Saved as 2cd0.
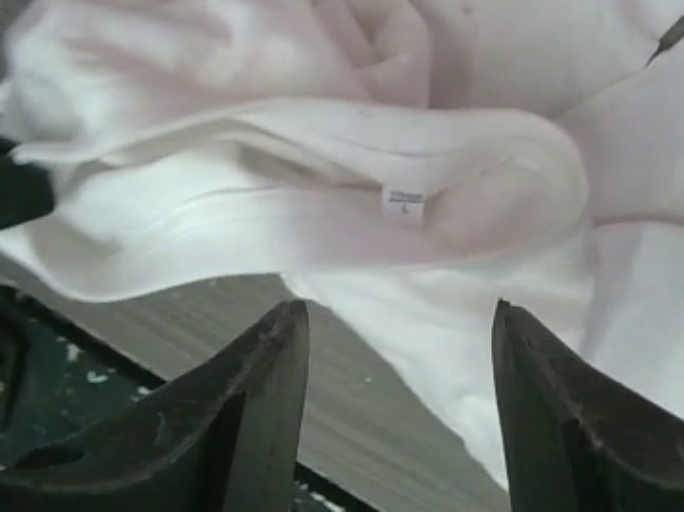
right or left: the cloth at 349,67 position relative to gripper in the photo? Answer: left
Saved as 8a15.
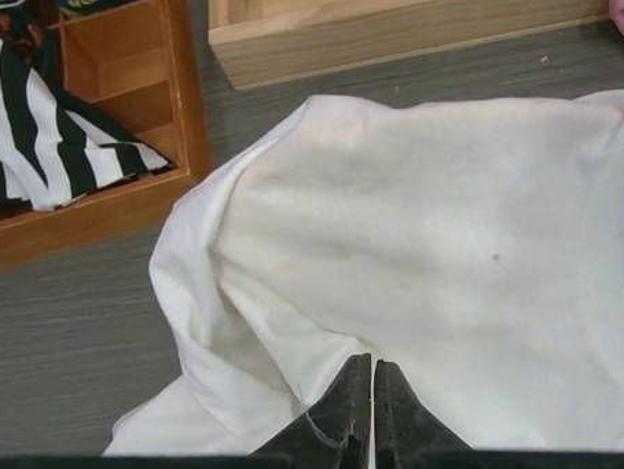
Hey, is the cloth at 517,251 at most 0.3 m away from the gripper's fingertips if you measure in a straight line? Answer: yes
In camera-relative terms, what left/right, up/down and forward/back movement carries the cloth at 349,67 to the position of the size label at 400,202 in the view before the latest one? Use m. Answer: right: 0.017 m / down: 0.045 m / back: 0.016 m
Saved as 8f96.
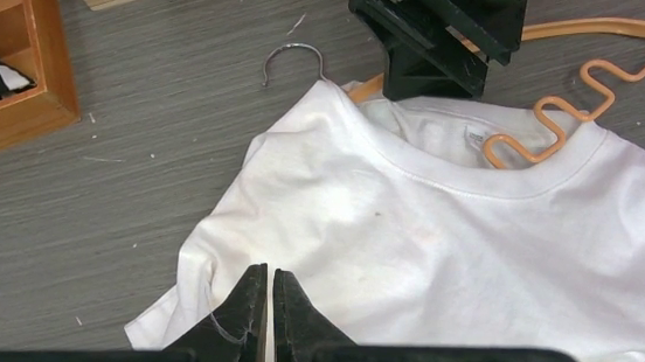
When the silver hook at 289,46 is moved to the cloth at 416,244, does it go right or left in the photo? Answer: right
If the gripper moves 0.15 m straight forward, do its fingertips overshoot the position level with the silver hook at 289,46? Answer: no
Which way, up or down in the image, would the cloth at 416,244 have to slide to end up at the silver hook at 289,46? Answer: up
